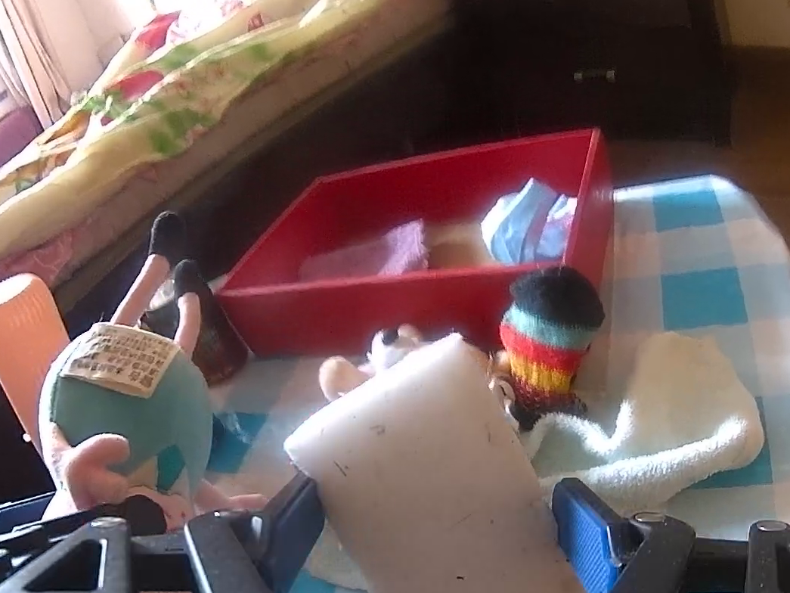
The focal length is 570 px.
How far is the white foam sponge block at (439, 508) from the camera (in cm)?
13.7
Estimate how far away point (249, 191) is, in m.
0.742
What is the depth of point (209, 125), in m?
0.646
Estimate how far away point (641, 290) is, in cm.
34.9
